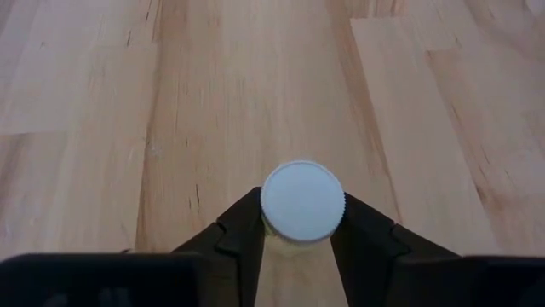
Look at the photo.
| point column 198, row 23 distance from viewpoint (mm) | 198 |
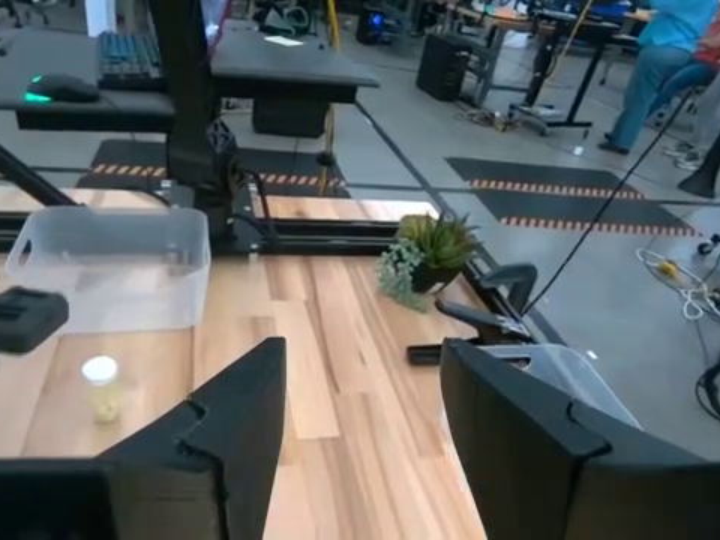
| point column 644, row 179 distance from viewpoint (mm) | 4008 |
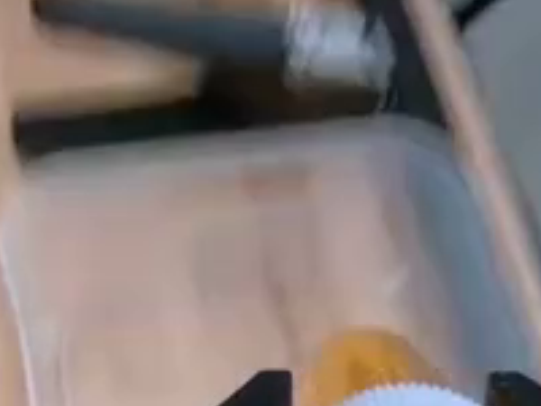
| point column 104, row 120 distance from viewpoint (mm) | 337 |
